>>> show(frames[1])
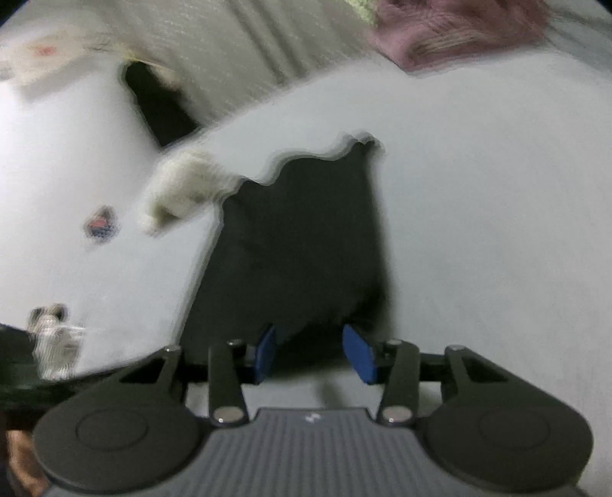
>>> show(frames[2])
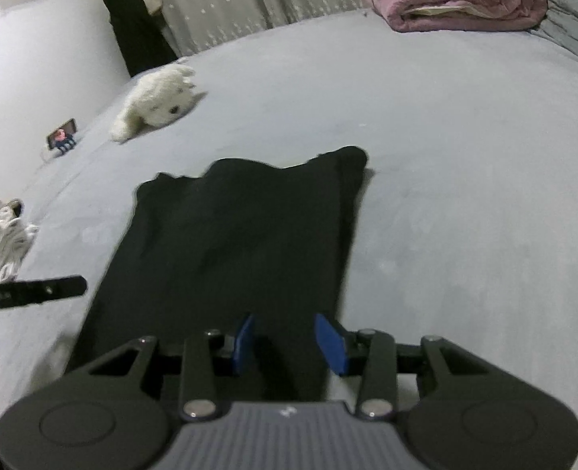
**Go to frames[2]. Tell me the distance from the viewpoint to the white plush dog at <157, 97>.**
21.2 inches.

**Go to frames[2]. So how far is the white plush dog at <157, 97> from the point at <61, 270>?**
15.6 inches.

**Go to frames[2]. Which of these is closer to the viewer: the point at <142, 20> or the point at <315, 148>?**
The point at <315, 148>.

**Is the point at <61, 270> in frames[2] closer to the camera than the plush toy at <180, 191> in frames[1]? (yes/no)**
Yes.

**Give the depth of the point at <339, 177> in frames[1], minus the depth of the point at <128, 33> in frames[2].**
-60.0 inches.

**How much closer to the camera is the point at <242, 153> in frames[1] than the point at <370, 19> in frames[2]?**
6.4 inches.

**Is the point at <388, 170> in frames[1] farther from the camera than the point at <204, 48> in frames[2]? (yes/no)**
No.

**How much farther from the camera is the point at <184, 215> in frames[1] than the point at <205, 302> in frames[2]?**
13.6 inches.

